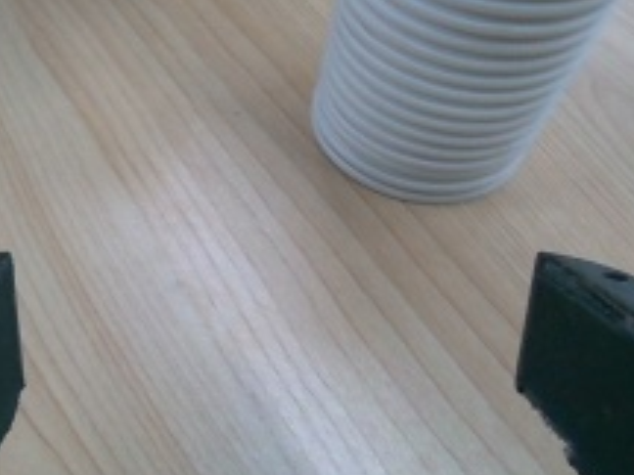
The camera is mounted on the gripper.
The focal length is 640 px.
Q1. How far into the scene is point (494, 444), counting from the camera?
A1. 0.167 m

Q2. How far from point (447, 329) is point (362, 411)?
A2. 0.036 m

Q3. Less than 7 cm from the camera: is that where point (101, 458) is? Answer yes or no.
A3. No

